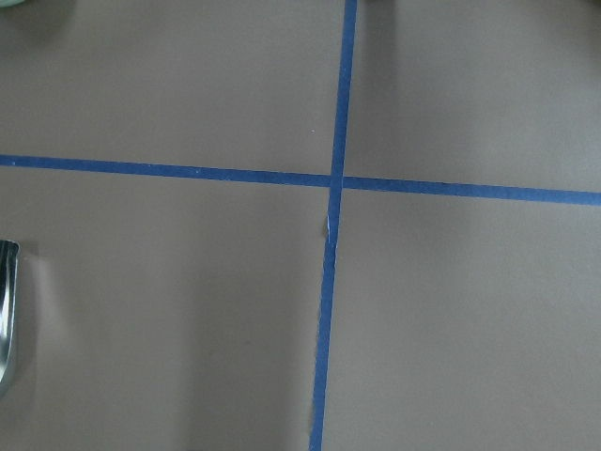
Q1. How far is the point at (581, 389) to the point at (90, 354)?
A) 0.217 m
B) 0.397 m
C) 0.119 m
A1. B) 0.397 m

Q2. Next: the point at (73, 33) or the point at (525, 406), which is closer to the camera?
A) the point at (525, 406)
B) the point at (73, 33)
A2. A) the point at (525, 406)

Q3. Distance, the point at (216, 151) to the point at (525, 406)?
A) 0.320 m
B) 0.563 m
A3. A) 0.320 m

Q4. What is the depth value of the point at (216, 151)?
A) 1.348 m
B) 0.369 m
C) 0.705 m
A4. B) 0.369 m

Q5. What's the depth to the point at (238, 38)?
A) 0.372 m
B) 0.233 m
C) 0.091 m
D) 0.146 m
A5. A) 0.372 m

Q6. Tell me how far into the scene the point at (265, 16) sits, measured from the camera.
A) 0.371 m
B) 0.262 m
C) 0.185 m
A6. A) 0.371 m

